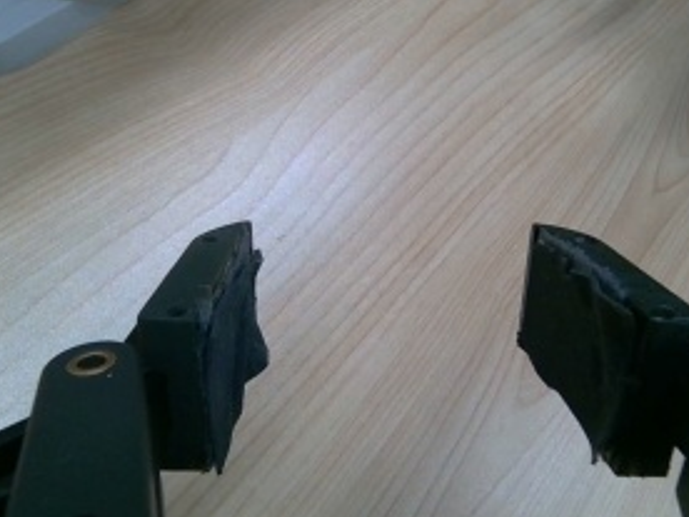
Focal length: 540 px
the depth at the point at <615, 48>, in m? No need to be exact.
0.27
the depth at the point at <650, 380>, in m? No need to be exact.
0.07
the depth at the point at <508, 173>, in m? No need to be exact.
0.22
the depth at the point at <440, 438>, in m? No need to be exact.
0.17
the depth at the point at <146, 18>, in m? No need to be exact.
0.19
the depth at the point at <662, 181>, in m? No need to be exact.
0.25
